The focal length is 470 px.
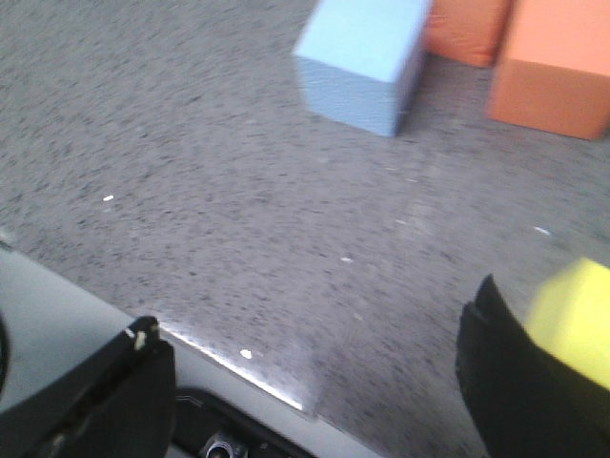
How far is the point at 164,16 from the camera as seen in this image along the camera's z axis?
1.198 feet

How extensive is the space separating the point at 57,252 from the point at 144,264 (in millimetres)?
61

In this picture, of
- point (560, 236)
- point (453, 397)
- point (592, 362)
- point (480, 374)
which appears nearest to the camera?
point (480, 374)

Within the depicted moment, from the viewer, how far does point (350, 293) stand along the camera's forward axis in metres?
0.273

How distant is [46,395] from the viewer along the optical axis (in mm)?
80

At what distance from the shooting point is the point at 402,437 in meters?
0.243

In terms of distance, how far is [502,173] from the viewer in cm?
28.8

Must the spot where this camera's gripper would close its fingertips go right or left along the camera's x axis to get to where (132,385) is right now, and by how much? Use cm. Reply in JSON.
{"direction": "left", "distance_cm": 3.7}

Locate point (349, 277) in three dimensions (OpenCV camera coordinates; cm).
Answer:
(2.8, 3.5, 27.7)

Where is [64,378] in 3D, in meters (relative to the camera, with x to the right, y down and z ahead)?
(-0.043, 0.029, 0.086)

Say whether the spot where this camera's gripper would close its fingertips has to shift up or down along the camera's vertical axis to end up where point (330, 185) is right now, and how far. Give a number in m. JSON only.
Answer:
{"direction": "up", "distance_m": 0.053}

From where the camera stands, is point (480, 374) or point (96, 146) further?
point (96, 146)

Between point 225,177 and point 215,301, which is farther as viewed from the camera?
point 225,177

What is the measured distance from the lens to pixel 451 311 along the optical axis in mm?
263

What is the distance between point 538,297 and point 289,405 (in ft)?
0.484

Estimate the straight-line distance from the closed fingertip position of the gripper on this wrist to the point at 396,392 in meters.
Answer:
0.155

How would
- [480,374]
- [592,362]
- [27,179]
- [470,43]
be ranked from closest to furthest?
1. [480,374]
2. [592,362]
3. [470,43]
4. [27,179]

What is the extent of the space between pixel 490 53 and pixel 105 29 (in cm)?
28.6

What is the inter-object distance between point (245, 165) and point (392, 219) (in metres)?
0.103

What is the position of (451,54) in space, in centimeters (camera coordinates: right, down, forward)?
(10.1, -11.0, 31.8)

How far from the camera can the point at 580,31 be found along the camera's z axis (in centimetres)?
24.9

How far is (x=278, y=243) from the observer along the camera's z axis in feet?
0.952

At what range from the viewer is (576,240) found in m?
0.268

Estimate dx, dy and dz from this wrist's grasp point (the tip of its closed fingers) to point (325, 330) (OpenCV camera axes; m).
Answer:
(0.010, 0.032, 0.151)

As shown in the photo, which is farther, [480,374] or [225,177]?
[225,177]

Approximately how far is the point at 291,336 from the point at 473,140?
0.546 ft

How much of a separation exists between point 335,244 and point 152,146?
0.147m
